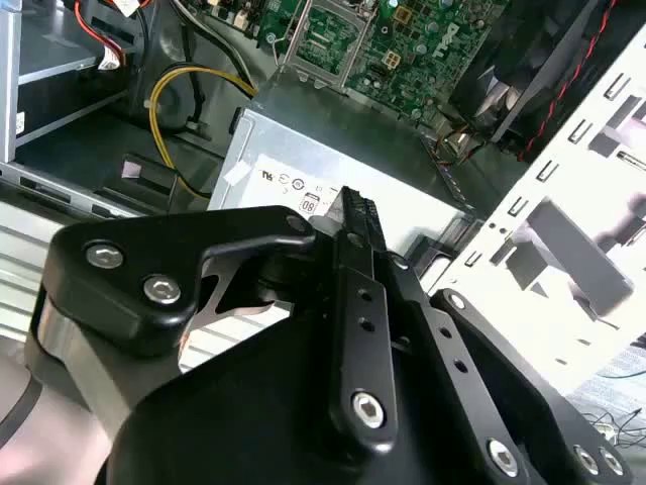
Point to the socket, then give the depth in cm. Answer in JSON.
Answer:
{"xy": [328, 34], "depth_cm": 30.5}

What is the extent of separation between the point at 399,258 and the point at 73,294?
0.09 m

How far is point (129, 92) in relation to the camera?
0.33 metres

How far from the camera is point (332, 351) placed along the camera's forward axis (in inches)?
2.93

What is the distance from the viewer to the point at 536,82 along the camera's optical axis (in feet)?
0.61

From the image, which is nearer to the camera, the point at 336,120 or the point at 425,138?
the point at 336,120

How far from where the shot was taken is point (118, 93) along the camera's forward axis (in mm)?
318

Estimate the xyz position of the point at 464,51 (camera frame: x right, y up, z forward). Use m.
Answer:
(0.111, 0.147, 0.308)

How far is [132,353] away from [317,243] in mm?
64

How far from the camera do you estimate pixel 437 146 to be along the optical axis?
0.966 feet

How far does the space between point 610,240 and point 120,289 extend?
1.528 ft

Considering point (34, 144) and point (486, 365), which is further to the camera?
point (34, 144)

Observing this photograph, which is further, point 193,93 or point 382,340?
point 193,93

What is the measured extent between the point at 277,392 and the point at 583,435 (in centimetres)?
6.5

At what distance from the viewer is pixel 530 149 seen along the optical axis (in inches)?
7.85

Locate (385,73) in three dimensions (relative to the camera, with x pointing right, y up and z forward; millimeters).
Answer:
(49, 130, 311)

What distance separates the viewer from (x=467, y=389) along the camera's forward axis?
3.02 inches

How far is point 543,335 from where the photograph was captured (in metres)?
0.48
